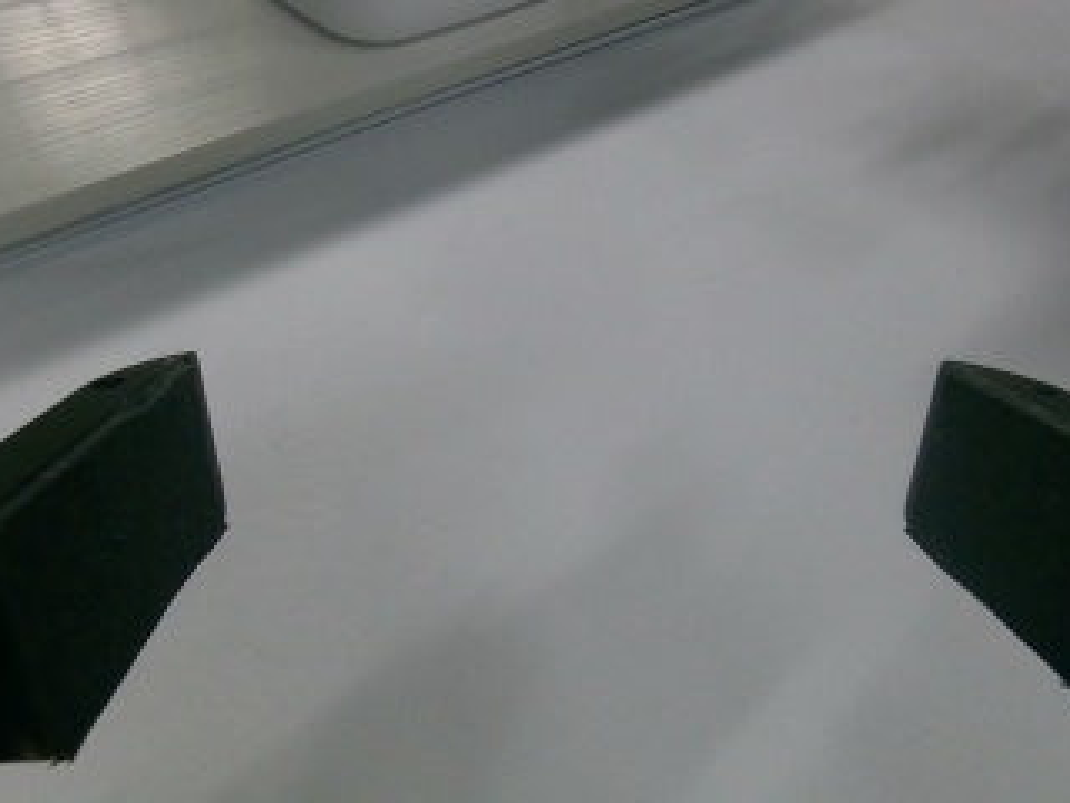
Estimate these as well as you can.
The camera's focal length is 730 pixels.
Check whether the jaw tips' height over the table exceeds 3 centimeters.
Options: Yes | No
Yes

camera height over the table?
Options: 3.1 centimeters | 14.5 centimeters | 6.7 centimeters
14.5 centimeters

